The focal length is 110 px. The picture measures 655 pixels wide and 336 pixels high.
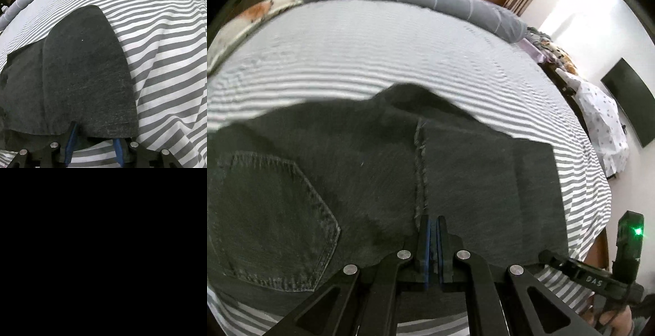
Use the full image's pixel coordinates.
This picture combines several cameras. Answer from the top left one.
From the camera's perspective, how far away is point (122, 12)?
150 mm

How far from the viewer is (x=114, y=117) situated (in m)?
0.096

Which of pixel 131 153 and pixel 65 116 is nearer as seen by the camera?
pixel 131 153

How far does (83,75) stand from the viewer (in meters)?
0.122

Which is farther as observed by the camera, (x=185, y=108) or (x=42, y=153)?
(x=185, y=108)

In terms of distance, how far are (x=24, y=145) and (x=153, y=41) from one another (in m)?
0.265

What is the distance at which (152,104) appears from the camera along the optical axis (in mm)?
102

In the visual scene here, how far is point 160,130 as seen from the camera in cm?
8.9

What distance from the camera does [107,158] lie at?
9.9 centimetres

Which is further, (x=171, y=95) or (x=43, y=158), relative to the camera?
(x=171, y=95)

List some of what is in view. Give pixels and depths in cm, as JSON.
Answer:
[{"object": "folded leg", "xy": [85, 76], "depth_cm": 12.1}]

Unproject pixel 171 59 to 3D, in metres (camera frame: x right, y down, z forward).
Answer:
(0.080, -0.030, 0.105)

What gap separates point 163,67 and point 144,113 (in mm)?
55

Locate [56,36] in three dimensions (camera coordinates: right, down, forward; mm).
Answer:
(-75, -80, 151)

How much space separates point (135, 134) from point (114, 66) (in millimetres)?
70

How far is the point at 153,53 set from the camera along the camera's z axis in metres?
0.113

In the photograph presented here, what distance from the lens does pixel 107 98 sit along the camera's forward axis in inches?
4.15

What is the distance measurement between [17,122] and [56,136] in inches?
4.03
